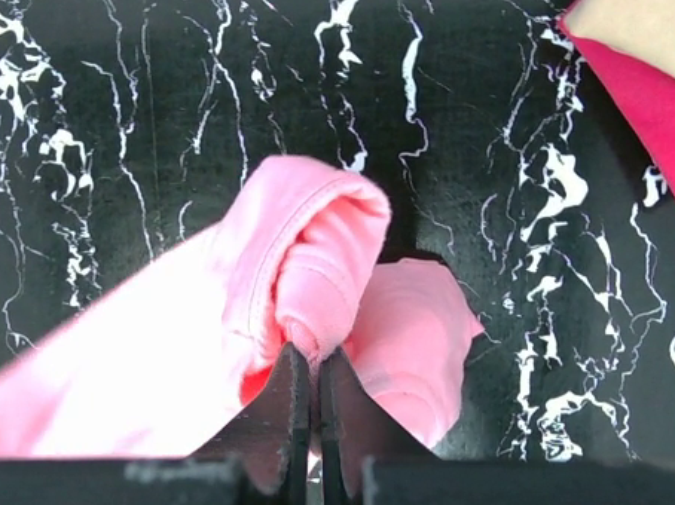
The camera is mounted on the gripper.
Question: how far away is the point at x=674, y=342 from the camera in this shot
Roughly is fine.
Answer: Close to 0.36 m.

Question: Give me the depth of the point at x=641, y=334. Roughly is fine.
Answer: The camera is 0.36 m from the point at x=641, y=334.

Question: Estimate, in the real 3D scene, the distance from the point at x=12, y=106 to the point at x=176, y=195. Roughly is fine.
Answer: About 0.12 m, straight-line.

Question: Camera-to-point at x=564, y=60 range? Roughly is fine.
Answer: That's 0.35 m.

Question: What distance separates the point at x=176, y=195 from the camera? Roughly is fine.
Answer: That's 0.37 m.

